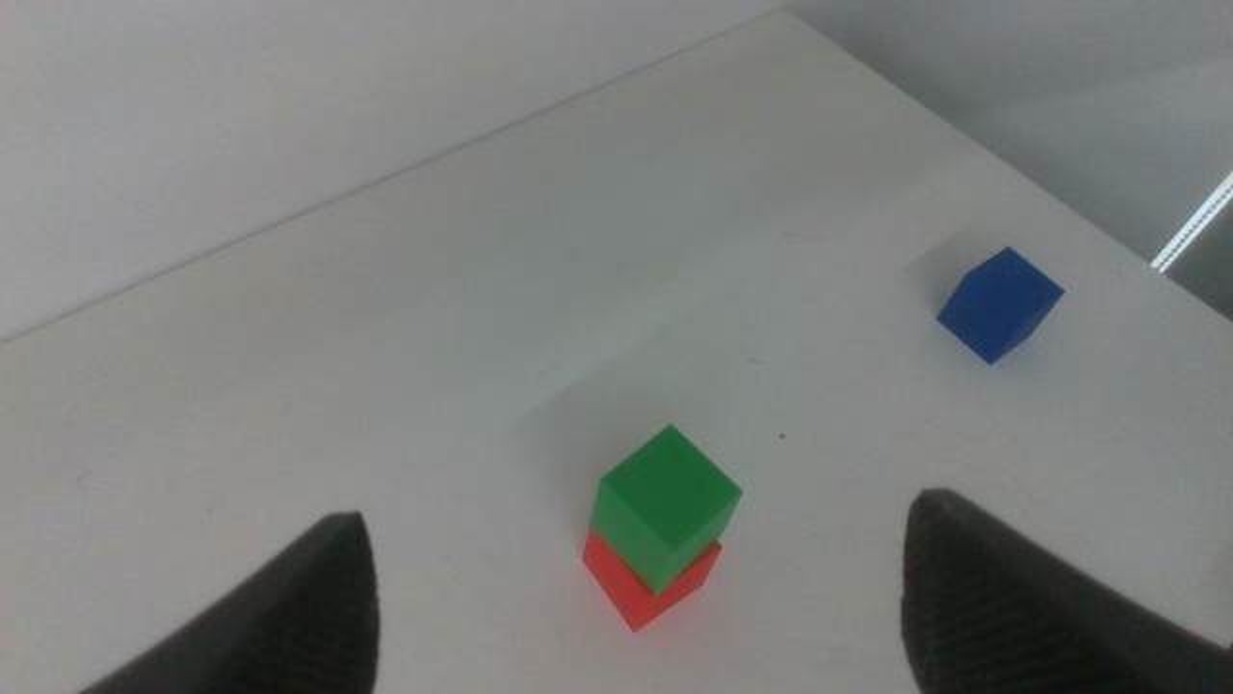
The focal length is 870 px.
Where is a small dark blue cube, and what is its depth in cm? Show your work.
Location: (1004, 297)
Endpoints: (967, 343), (1029, 265)
Apparent span = sqrt((1029 - 967)^2 + (343 - 265)^2) = 100 px
Real span: about 6.8 cm
Distance from the camera = focal length * real span / apparent span = 870 * 6.8 / 100 = 59.2 cm
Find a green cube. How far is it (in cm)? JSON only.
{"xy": [665, 500], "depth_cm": 40.1}
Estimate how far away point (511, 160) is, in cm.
70.0
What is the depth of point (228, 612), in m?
0.090
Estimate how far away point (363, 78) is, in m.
0.567
